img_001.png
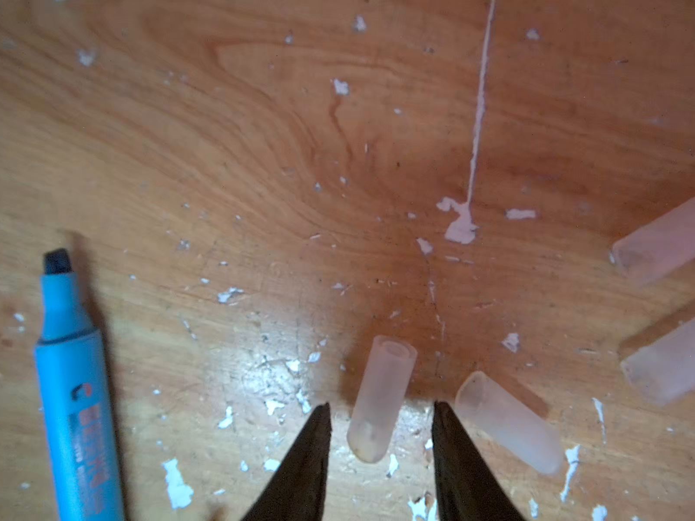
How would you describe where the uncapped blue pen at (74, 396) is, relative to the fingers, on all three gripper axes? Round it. Shift 10cm to the left, 1cm up and 0cm forward.
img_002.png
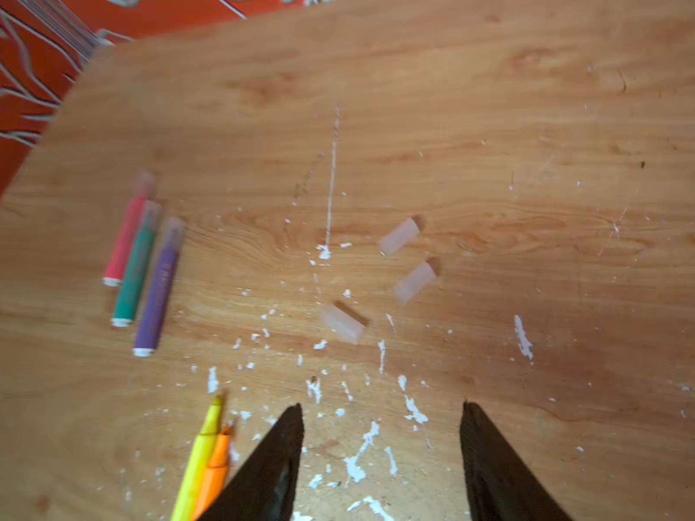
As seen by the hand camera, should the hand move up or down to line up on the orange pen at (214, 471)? Shift down, then it points at the orange pen at (214, 471).
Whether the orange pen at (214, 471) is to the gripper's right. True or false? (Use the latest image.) False.
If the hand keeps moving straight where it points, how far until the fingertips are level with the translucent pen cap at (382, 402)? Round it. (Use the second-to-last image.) About 1cm.
